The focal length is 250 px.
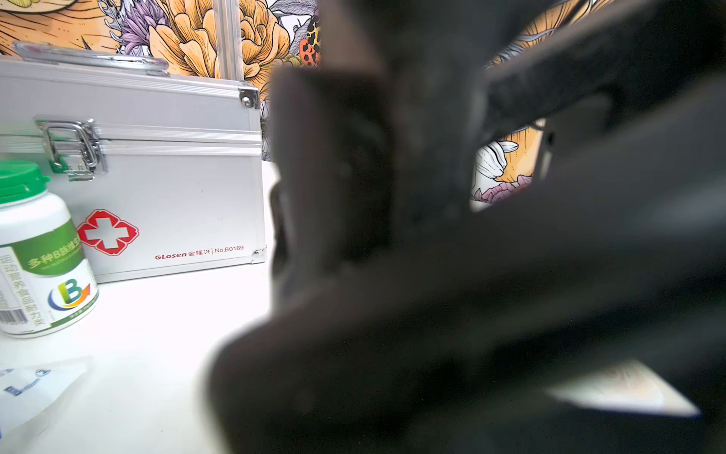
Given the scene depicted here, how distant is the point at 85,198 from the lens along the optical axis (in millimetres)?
198

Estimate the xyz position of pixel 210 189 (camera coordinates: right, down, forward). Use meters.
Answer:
(-0.131, -0.025, 0.230)

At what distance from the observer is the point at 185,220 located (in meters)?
0.232

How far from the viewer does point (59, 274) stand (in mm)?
177

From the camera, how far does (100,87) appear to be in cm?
17.7

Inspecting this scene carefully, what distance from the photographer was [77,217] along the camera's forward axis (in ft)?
0.660

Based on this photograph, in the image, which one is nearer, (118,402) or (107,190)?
(118,402)

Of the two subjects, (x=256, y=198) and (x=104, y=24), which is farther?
(x=104, y=24)

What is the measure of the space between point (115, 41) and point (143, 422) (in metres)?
0.521

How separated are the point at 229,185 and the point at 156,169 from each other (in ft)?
0.178

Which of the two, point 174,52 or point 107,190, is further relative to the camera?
point 174,52

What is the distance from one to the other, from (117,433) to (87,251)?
0.480 feet

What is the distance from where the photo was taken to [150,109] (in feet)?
0.629

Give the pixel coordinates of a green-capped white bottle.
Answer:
(39, 255)

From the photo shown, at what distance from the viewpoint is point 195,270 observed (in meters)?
0.254

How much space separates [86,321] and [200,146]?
0.152m

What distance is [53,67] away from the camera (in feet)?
0.551

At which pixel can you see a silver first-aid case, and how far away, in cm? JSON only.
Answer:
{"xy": [156, 176], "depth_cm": 21.0}

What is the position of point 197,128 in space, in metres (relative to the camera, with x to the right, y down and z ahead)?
(-0.128, -0.069, 0.207)
